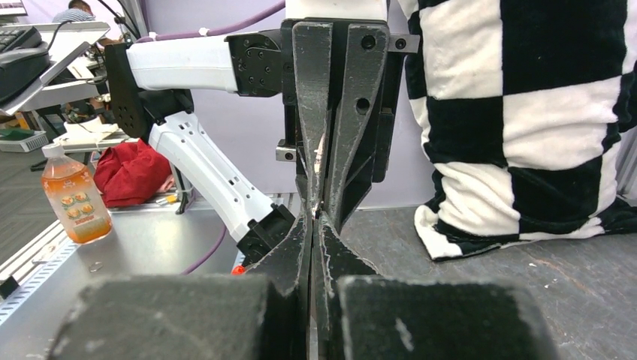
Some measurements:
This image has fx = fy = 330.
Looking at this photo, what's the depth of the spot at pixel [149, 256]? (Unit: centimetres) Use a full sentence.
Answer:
In this image, the depth of the spot at pixel [149, 256] is roughly 61.4 cm.
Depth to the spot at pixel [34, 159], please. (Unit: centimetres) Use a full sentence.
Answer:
The camera is separated from the spot at pixel [34, 159] by 322.8 cm.
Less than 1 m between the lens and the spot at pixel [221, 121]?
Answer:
yes
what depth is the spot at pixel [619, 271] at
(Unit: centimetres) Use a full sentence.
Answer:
Seen from the camera, the spot at pixel [619, 271] lies at a depth of 51.6 cm.
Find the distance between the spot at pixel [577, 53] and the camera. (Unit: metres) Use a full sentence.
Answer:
From the lens, the spot at pixel [577, 53] is about 0.425 m away.
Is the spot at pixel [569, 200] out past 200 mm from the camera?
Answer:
yes
